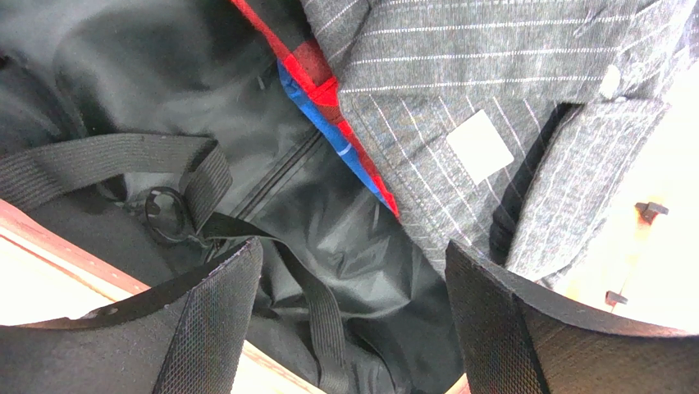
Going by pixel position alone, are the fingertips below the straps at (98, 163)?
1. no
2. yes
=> 2
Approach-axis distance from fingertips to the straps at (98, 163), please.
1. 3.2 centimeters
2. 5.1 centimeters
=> 2
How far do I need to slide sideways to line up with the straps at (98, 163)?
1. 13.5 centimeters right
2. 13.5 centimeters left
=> 2
